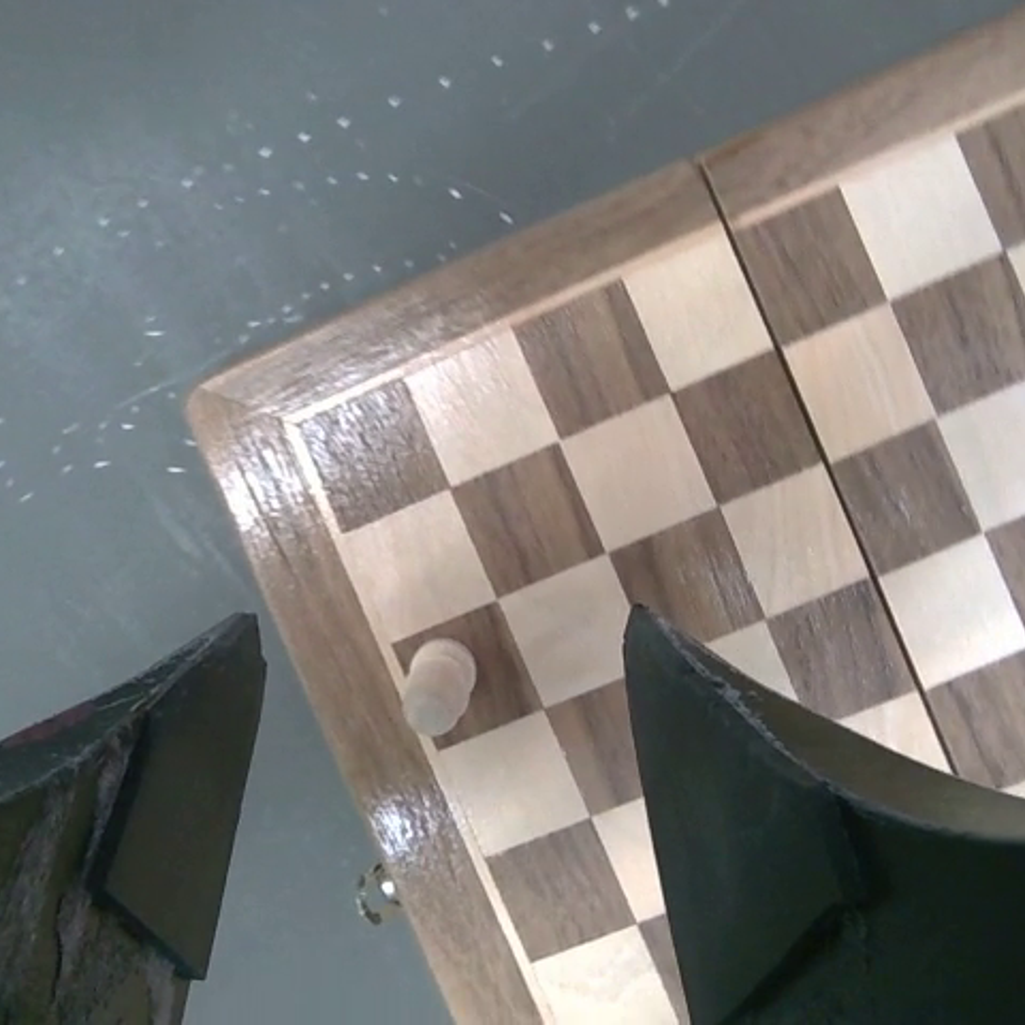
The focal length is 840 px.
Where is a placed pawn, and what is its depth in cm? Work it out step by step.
Location: (438, 684)
Opposite edges: (408, 677), (469, 697)
Size in pixels = sqrt((469 - 408)^2 + (697 - 677)^2) = 64 px
Real size ≈ 1.5 cm
Depth = focal length * real size / size in pixels = 840 * 1.5 / 64 = 19.7 cm
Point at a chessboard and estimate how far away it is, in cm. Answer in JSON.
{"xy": [803, 396], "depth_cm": 20.5}
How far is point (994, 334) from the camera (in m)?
0.201
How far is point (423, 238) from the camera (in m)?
0.235
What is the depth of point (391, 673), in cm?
21.6
